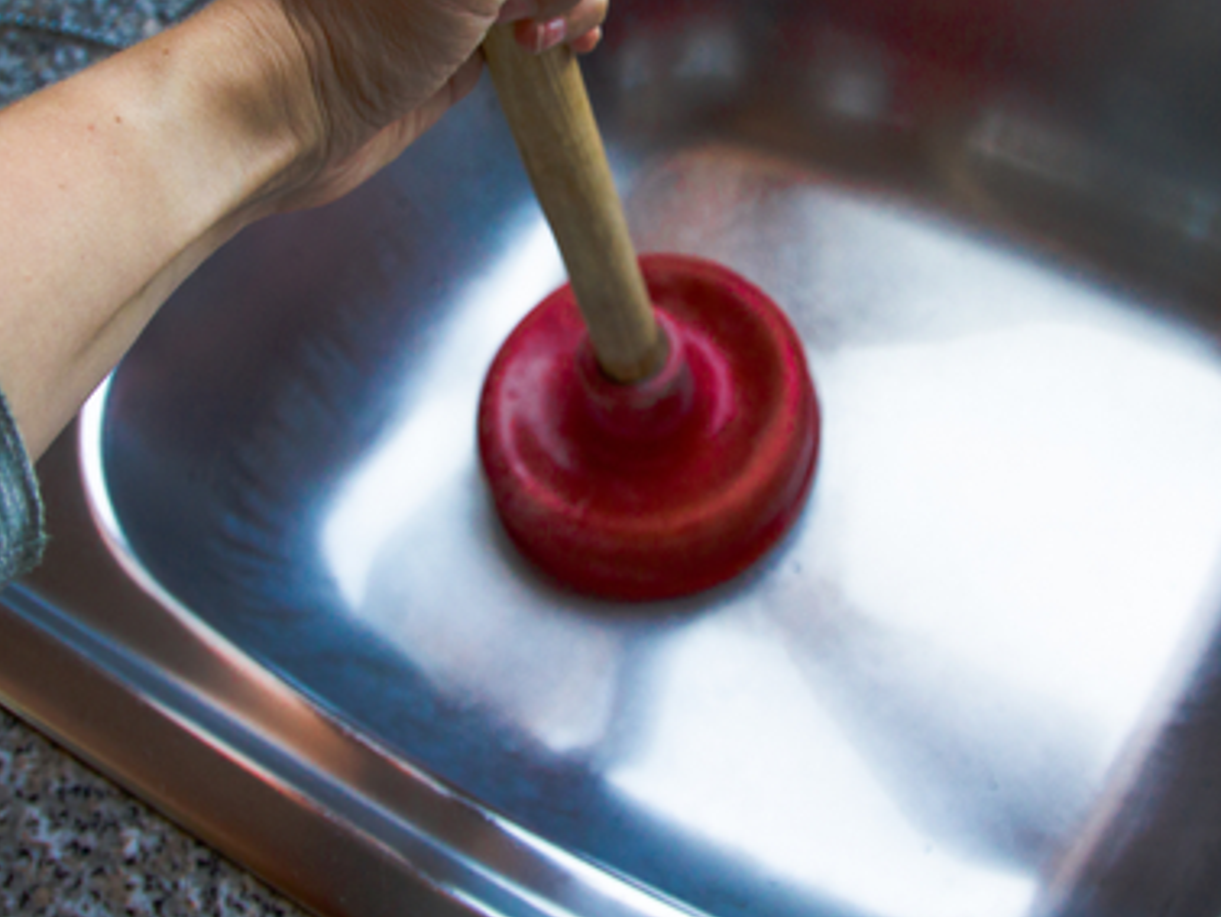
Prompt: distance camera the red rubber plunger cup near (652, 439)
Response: Approx. 0.531 metres

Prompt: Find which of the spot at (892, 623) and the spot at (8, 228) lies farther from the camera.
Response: The spot at (892, 623)

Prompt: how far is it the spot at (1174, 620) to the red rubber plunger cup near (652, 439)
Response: Approx. 0.195 metres

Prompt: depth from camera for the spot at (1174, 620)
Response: Approx. 0.521 metres

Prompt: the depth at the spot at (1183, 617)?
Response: Approx. 0.521 metres

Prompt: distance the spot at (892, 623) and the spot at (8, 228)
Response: Approx. 0.340 metres

